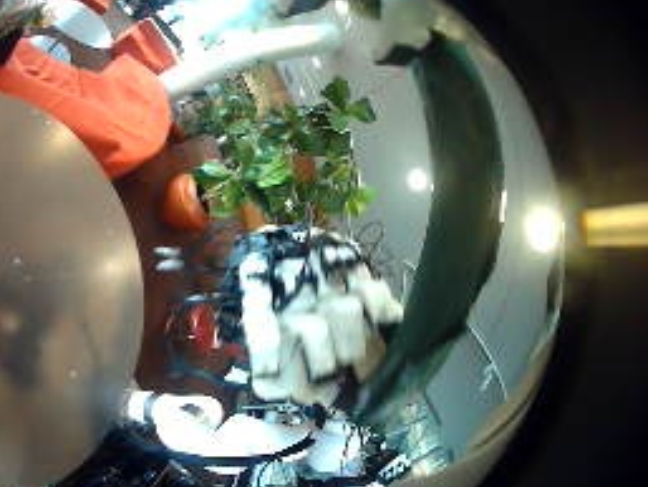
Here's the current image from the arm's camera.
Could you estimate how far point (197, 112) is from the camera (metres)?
2.321
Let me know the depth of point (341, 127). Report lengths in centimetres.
133.4
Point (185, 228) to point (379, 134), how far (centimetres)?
324.1
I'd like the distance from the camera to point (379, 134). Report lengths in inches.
120.8
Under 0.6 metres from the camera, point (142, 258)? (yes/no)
No.
